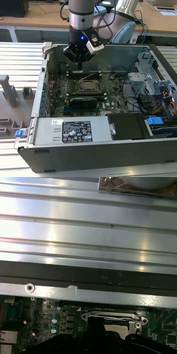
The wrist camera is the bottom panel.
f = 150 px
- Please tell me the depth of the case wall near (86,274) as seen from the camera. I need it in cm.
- Around 7.8 cm.
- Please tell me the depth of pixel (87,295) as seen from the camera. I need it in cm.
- Around 7.8 cm.
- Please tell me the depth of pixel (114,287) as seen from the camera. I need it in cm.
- Around 7.9 cm.
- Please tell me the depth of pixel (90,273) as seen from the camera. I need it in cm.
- Around 7.8 cm.
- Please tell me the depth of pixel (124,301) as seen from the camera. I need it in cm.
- Around 7.9 cm.
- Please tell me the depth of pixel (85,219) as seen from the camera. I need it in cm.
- Around 25.5 cm.
